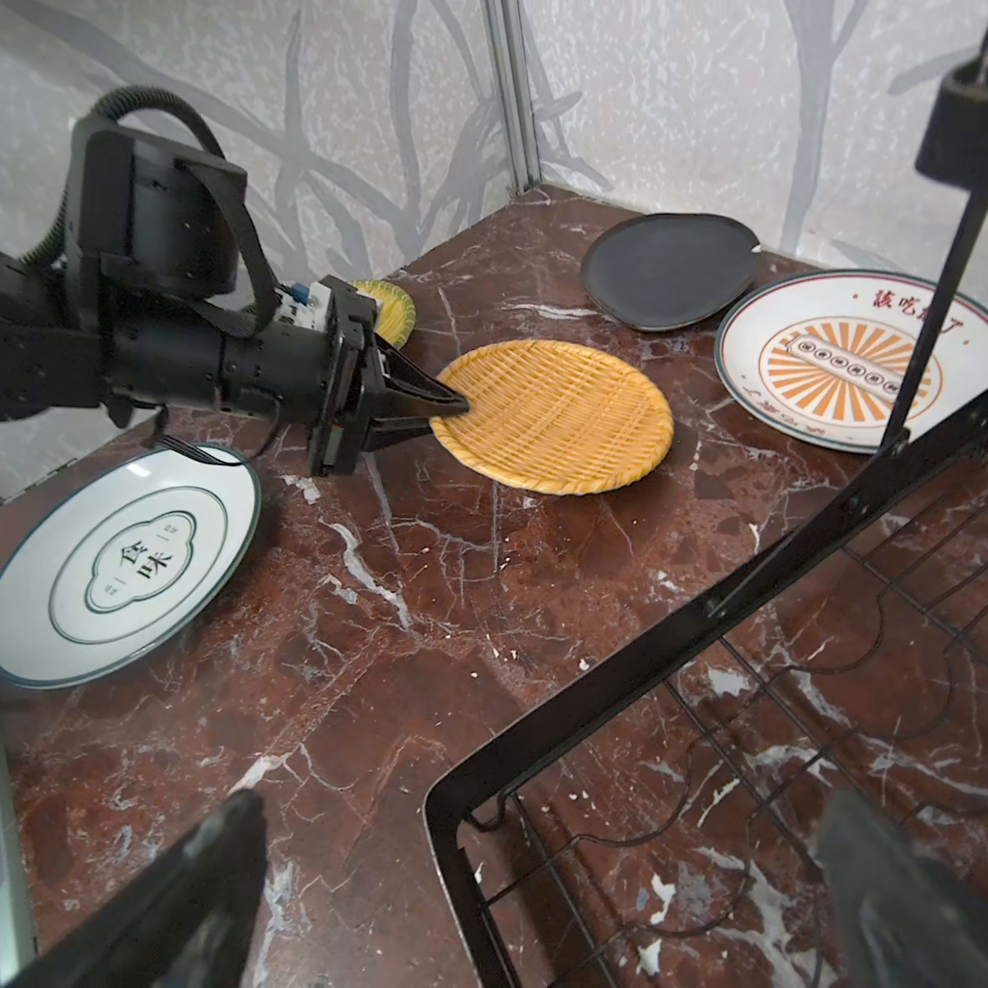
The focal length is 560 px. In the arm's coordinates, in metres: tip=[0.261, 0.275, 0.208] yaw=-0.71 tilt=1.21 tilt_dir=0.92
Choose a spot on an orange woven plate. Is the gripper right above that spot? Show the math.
Orange woven plate: pixel (557, 418)
Going straight down, the gripper lands at: (609, 951)
Error right in the image ≈ -0.008 m
Error up in the image ≈ 0.311 m
Image right, in the arm's axes = (cos(yaw), sin(yaw)) = (cos(-0.71), sin(-0.71)) = (0.758, -0.652)
Image up, in the arm's axes = (-sin(yaw), cos(yaw)) = (0.652, 0.758)
Move = error right × image right + error up × image up = -0.008 × (0.758, -0.652) + 0.311 × (0.652, 0.758) = (0.197, 0.241) m
Goal = tip + move = (0.261, 0.275) + (0.197, 0.241) = (0.458, 0.516) m
Length of the move = √(0.197² + 0.241²) = 0.311 m
Lined up (within 0.02 m)? 0.311 ≥ 0.02, so no
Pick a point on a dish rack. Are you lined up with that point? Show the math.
Dish rack: pixel (707, 603)
Going straight down, the gripper lands at: (609, 951)
Error right in the image ≈ 0.062 m
Error up in the image ≈ 0.114 m
Image right, in the arm's axes = (cos(yaw), sin(yaw)) = (cos(-0.71), sin(-0.71)) = (0.758, -0.652)
Image up, in the arm's axes = (-sin(yaw), cos(yaw)) = (0.652, 0.758)
Move = error right × image right + error up × image up = 0.062 × (0.758, -0.652) + 0.114 × (0.652, 0.758) = (0.121, 0.046) m
Goal = tip + move = (0.261, 0.275) + (0.121, 0.046) = (0.382, 0.321) m
Length of the move = √(0.121² + 0.046²) = 0.129 m
Lined up (within 0.02 m)? 0.129 ≥ 0.02, so no
